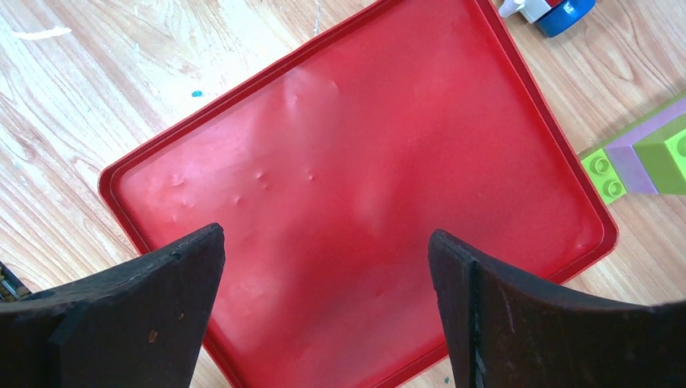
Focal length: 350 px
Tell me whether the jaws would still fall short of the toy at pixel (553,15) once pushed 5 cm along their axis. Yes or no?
yes
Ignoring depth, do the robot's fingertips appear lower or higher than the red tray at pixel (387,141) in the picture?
lower
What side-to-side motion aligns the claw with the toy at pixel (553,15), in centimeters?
right 12.3 cm
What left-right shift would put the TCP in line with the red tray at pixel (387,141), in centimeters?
right 3.4 cm
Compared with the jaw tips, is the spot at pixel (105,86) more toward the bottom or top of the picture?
top
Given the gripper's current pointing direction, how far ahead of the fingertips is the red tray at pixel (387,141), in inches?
2.9 in
